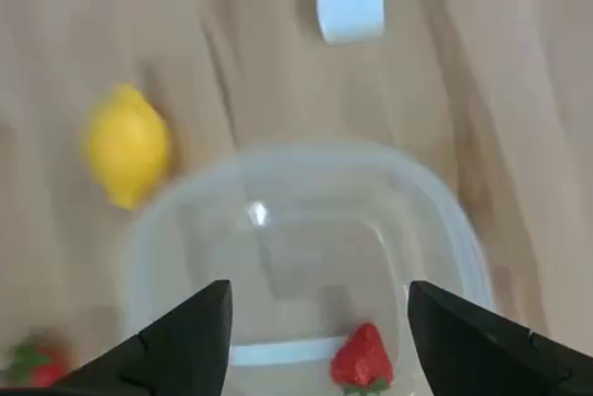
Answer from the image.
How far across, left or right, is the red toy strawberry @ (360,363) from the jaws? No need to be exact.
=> right 3cm
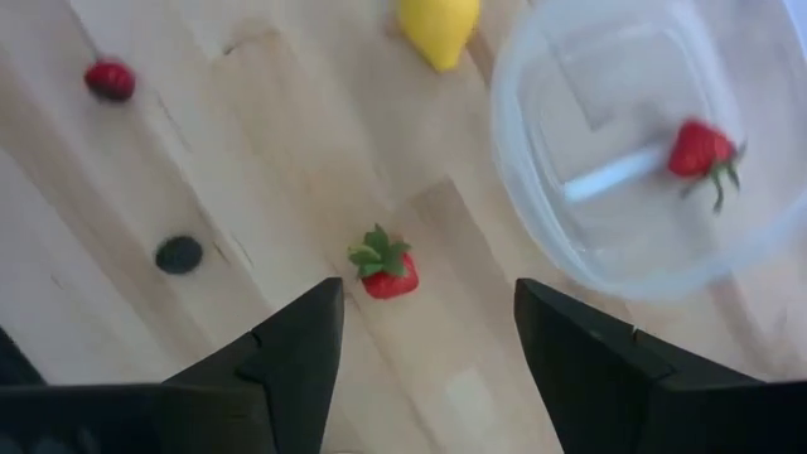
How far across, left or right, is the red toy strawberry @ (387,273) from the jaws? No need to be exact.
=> left 2cm
